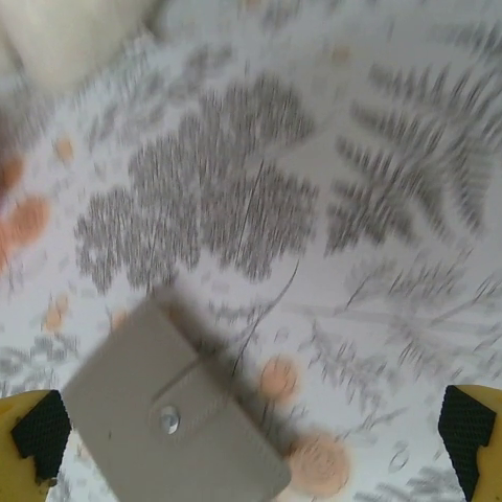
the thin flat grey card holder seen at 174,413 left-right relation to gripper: Left
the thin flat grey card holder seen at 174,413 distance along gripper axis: 67 millimetres
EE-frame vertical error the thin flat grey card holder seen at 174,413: Down by 73 millimetres
